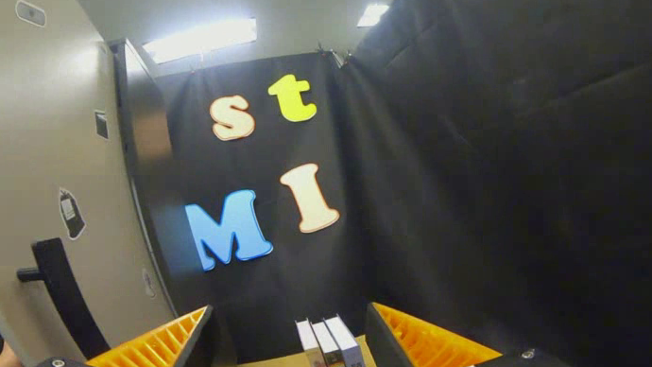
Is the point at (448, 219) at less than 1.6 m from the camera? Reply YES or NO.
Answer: YES
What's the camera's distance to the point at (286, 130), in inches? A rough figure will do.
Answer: about 50 in
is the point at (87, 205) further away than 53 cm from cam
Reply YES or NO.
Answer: NO
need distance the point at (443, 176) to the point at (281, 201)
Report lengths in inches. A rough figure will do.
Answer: about 23 in
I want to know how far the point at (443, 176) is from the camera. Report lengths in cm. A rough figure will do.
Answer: about 90 cm
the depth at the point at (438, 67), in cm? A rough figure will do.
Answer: about 81 cm
